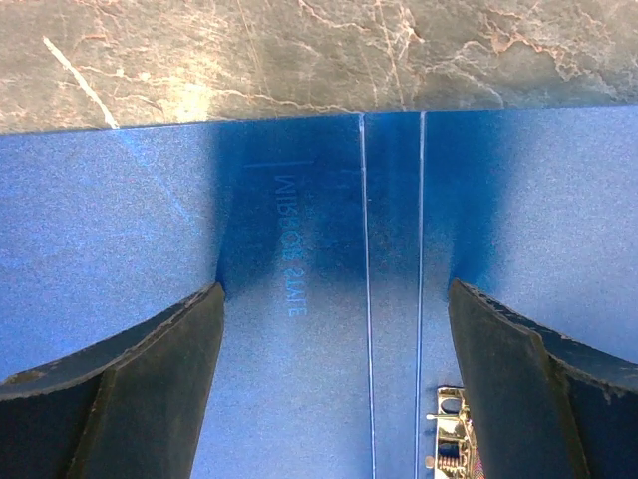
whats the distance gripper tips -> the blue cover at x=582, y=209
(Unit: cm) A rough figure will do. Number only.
9
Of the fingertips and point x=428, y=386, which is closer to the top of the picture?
the fingertips
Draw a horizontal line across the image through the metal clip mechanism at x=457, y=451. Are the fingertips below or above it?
above
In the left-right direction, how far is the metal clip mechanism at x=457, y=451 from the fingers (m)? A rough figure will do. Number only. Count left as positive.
-0.05
